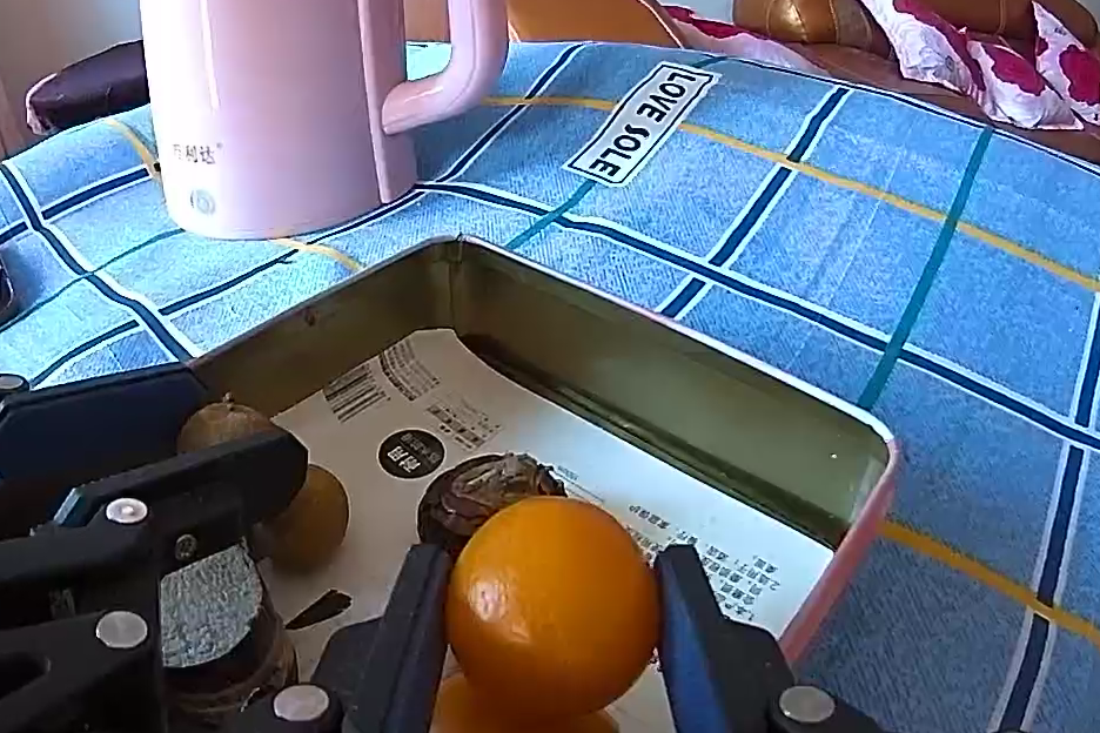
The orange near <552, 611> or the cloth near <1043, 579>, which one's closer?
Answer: It looks like the orange is nearer.
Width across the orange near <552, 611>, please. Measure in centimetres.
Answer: Approximately 3.3 centimetres.
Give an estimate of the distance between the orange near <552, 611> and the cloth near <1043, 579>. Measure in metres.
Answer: 0.154 metres or so.
